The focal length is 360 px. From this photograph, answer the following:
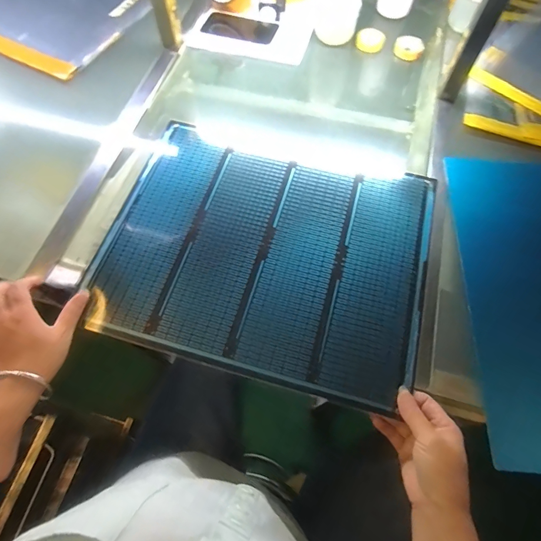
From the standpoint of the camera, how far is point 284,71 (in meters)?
0.68

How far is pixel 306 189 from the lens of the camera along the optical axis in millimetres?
541

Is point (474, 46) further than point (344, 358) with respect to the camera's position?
Yes

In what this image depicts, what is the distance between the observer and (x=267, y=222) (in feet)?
1.70

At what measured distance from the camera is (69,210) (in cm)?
53.1

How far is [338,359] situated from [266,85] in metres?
0.54

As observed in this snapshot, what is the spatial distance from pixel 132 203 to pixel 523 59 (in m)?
0.74

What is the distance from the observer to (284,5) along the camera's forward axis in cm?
70.3

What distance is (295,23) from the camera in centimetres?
69.3

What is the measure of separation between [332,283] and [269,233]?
0.12m

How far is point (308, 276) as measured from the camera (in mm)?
480

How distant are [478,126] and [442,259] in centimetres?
26.9

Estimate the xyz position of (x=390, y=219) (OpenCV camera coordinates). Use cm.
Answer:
(17.2, -7.4, 51.6)

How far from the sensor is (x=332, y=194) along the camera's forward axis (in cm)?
53.6

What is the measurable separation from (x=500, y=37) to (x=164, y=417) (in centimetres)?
92.0

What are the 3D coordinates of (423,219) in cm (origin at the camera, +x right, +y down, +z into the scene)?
(21.9, -7.4, 51.5)

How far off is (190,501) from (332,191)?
0.42 metres

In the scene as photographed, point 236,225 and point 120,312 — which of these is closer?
point 120,312

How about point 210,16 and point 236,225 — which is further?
point 210,16

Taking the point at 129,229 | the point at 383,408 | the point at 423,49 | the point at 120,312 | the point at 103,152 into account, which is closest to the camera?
the point at 383,408

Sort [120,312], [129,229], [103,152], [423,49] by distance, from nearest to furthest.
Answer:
[120,312] < [129,229] < [103,152] < [423,49]

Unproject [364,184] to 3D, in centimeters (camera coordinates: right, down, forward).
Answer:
(14.1, -12.9, 54.1)

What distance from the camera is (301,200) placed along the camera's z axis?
0.53 meters
